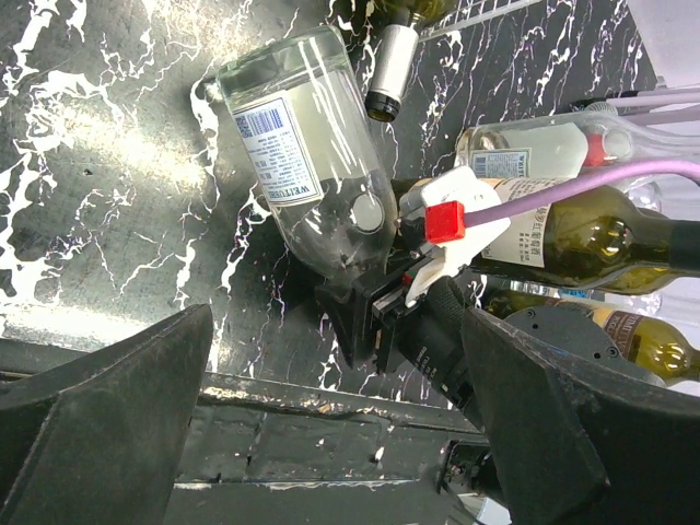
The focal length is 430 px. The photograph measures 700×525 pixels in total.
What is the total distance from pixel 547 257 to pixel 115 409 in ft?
0.92

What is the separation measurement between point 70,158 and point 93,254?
5.9 centimetres

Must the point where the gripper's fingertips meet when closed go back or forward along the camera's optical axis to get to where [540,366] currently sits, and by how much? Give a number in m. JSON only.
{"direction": "back", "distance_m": 0.056}

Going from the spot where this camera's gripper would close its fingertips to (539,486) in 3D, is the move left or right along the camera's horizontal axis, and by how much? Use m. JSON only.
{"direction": "right", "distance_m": 0.046}

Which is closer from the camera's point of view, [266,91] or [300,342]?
[266,91]

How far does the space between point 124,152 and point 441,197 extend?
0.20 metres

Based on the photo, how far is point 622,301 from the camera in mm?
496

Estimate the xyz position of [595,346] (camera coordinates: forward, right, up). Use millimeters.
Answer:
(188, 112, -35)

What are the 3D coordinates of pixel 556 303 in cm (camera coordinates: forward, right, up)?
(50.0, 25.2, -4.4)

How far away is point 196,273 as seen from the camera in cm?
31.1

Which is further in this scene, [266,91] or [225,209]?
[225,209]

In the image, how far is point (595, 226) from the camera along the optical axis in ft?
0.89

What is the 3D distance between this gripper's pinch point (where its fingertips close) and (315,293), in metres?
0.22

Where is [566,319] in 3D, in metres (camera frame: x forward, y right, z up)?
(0.195, 0.103, -0.025)

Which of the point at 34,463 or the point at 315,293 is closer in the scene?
the point at 34,463

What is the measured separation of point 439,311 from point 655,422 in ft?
0.70

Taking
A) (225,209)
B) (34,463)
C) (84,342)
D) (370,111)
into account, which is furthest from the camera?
(370,111)

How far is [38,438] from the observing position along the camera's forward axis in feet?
0.21

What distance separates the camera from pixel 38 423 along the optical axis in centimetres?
6.4

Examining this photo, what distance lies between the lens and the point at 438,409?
0.53 meters

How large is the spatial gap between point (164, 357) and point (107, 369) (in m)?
0.02

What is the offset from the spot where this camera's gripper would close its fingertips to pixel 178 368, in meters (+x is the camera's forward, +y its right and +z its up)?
(-0.030, -0.044, -0.010)

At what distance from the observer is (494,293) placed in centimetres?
55.7

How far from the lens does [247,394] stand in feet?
1.17

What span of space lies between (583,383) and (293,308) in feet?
0.99

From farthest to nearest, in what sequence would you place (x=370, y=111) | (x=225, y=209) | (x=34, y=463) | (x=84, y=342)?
(x=370, y=111), (x=225, y=209), (x=84, y=342), (x=34, y=463)

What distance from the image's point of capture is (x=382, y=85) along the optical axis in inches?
12.99
